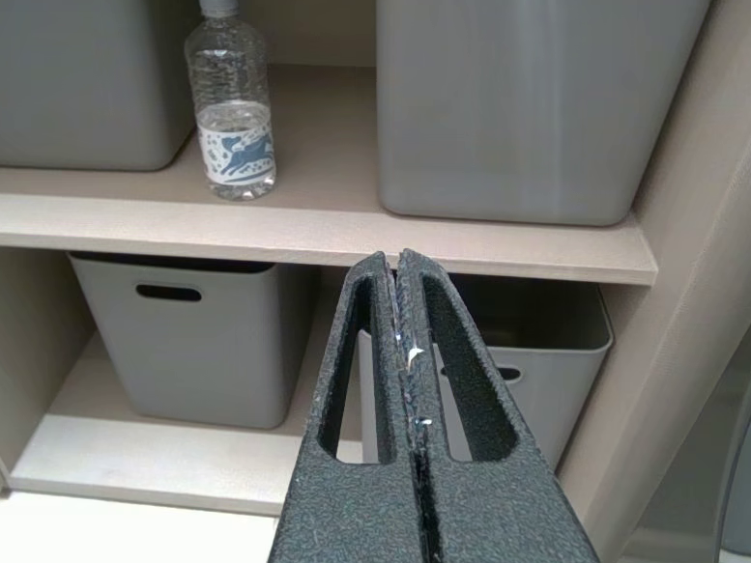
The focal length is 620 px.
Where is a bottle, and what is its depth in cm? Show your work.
Pixel: (226, 50)
Edges: (194, 97), (266, 86)
Size in the image = √((266 - 194)² + (97 - 86)²) = 73 px
True size ≈ 6.6 cm
Distance from the camera = focal length × true size / size in the image = 620 × 6.6 / 73 = 56.1 cm
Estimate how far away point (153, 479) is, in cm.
83.0
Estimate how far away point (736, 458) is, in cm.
37.5
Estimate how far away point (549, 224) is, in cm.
56.7
